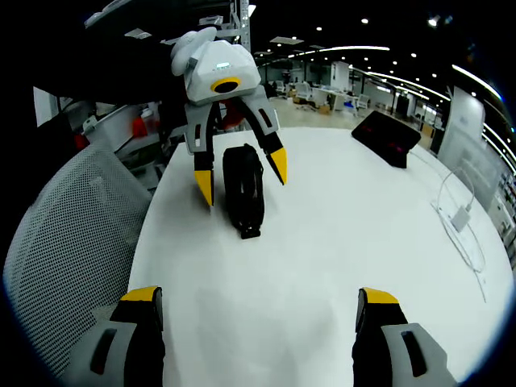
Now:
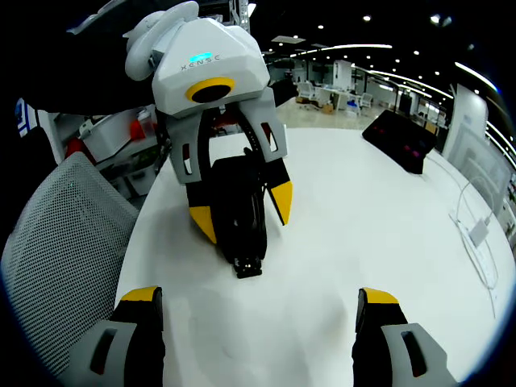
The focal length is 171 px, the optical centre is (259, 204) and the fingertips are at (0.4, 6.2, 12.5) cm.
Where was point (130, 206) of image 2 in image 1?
[143, 191]
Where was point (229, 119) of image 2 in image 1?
[232, 110]
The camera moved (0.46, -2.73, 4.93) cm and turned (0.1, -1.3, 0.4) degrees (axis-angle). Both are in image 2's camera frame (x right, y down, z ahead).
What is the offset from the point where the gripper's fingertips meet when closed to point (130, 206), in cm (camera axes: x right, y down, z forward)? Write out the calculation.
In image 1: (143, 191)
Lens distortion: too large to triangulate
Estimated depth ≈ 23.6 cm
Right of the camera ≈ -22.5 cm
Down from the camera ≈ 0.3 cm
Offset = (right, down, depth) − fingertips = (-22.5, 0.3, 23.6) − (0.4, 6.2, 12.5) = (-22.9, -5.9, 11.1) cm
Would closing now pinch that exact spot? no
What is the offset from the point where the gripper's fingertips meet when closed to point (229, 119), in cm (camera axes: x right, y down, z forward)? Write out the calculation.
In image 1: (232, 110)
Lens distortion: too large to triangulate
Estimated depth ≈ 13.6 cm
Right of the camera ≈ -2.7 cm
Down from the camera ≈ -7.5 cm
Offset = (right, down, depth) − fingertips = (-2.7, -7.5, 13.6) − (0.4, 6.2, 12.5) = (-3.1, -13.7, 1.1) cm
Would closing now pinch that exact spot? no
